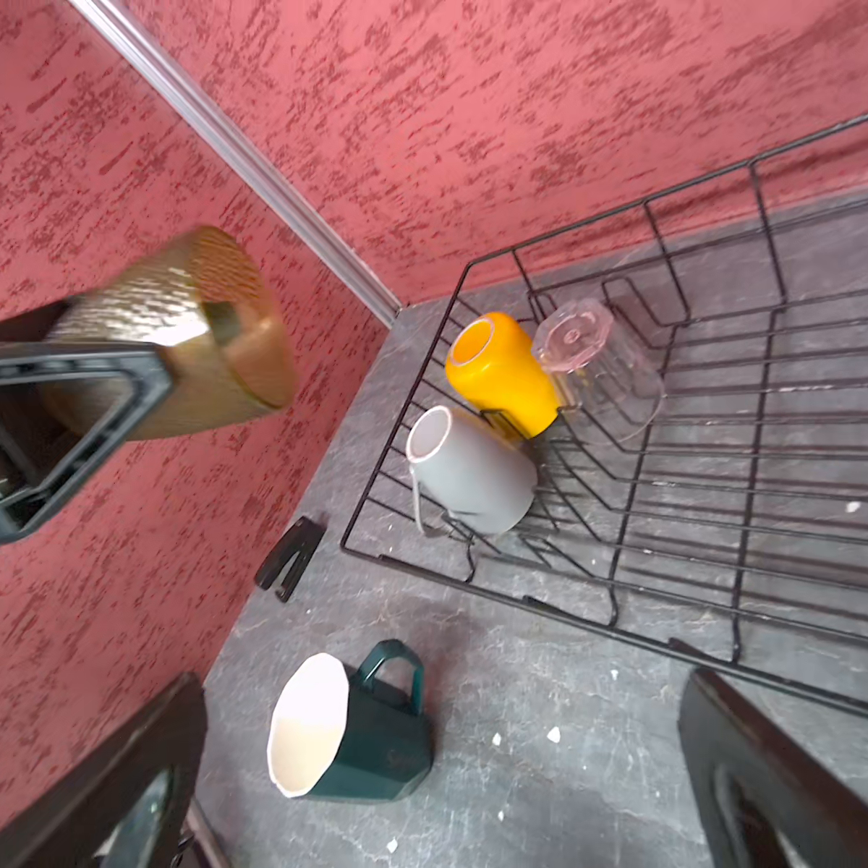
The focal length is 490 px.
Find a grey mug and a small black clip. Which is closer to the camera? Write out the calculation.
Grey mug: at (471, 472), depth ~ 39.8 cm
Small black clip: at (287, 559), depth ~ 64.4 cm
Compare the depths: 39.8 < 64.4
Closer to the camera: grey mug
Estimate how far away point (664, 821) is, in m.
0.285
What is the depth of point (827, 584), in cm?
27.6
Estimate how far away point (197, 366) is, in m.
0.177
